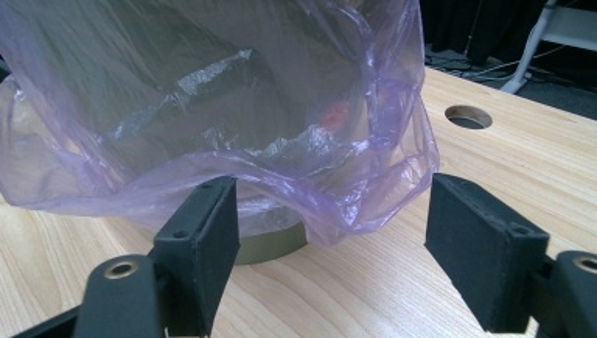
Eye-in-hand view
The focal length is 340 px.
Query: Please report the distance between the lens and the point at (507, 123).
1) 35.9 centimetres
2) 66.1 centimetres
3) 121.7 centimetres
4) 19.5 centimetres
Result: 1) 35.9 centimetres
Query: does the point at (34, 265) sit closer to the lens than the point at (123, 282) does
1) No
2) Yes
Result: 1) No
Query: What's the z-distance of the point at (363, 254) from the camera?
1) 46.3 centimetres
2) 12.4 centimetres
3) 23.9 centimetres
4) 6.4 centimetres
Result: 3) 23.9 centimetres
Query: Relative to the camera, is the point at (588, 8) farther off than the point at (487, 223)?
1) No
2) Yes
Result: 2) Yes
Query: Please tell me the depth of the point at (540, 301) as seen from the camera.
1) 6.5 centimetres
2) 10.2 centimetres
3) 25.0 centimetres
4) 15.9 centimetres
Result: 1) 6.5 centimetres
